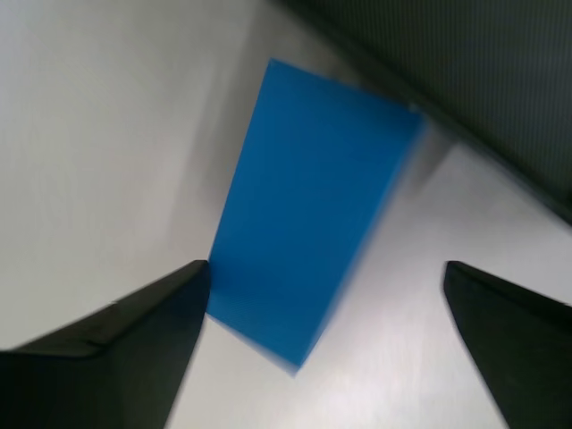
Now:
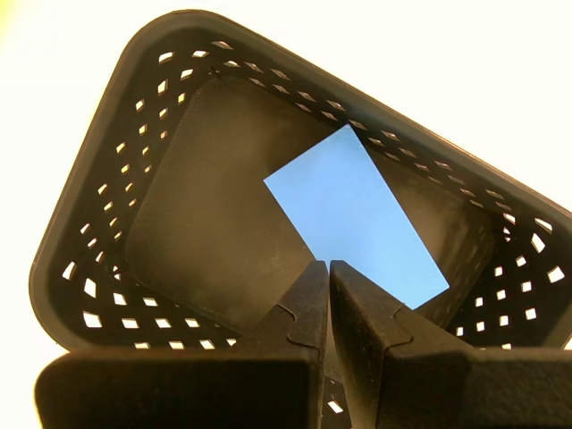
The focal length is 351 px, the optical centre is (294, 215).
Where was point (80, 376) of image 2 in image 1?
on the gripper
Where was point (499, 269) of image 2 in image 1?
out of view
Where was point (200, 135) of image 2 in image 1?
out of view
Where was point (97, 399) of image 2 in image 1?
on the gripper
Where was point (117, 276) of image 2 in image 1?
out of view
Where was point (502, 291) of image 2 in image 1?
out of view
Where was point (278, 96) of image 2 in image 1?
out of view
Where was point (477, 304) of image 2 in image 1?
out of view
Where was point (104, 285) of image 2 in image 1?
out of view
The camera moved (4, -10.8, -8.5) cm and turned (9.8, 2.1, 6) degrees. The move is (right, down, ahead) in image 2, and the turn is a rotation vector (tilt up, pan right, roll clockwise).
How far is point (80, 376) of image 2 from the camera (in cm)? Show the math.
Match in image 1: it moves with the camera, so can't triangulate
Depth ≈ 3.4 cm
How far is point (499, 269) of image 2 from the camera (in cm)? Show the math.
Match in image 1: out of view, so can't triangulate
Depth ≈ 20.2 cm
